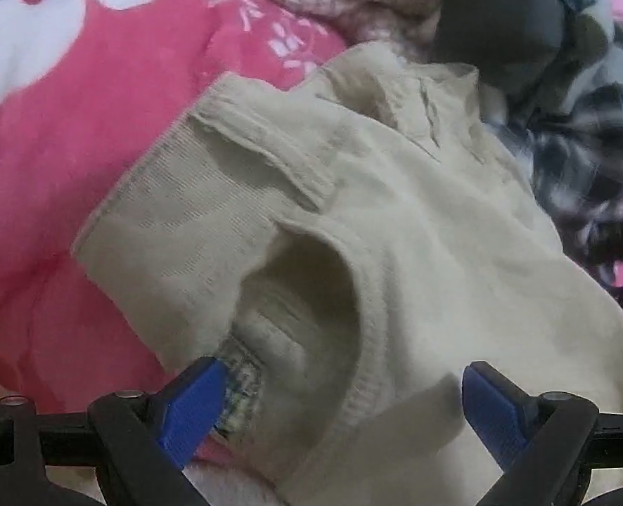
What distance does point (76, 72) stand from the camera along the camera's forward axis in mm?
203

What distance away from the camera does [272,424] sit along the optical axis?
15.0 cm

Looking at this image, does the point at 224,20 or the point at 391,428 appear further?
the point at 224,20

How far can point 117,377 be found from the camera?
17.9cm

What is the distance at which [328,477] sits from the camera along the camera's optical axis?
0.485 ft

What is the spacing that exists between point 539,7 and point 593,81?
14.4 cm

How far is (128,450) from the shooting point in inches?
3.19

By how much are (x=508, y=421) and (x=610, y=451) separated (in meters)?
0.027

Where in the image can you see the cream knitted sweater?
(376,232)

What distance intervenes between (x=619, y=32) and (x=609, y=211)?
0.235 m

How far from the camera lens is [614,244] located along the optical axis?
14.36 inches

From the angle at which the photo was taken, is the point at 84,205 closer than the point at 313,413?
No

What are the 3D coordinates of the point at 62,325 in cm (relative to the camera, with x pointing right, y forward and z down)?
(-9.3, 18.0, 2.7)

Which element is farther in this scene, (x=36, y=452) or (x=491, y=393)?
(x=491, y=393)

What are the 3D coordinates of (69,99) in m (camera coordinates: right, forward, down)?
(-0.100, 0.196, -0.063)

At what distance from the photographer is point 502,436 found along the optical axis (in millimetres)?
110

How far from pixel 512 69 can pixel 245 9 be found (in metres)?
0.234

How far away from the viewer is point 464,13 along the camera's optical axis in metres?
0.375
